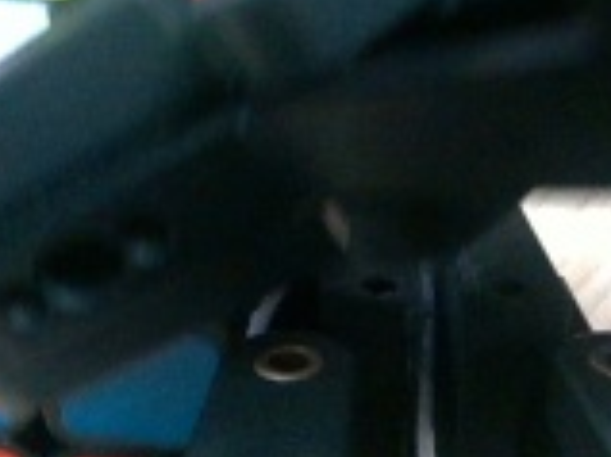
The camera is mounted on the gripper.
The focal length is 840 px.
Looking at this photo, what's the depth of pixel x=305, y=455, in centimetres?
=> around 7.2 centimeters
Measure how far pixel x=305, y=328 and pixel x=205, y=432 are from each other. In centimetres, please.
=> around 2.7 centimeters
Which sits further from the lens, pixel x=205, y=432 or pixel x=290, y=324?
=> pixel x=290, y=324
How far does the camera sit from pixel x=305, y=328, in centimetres?
=> around 10.0 centimeters
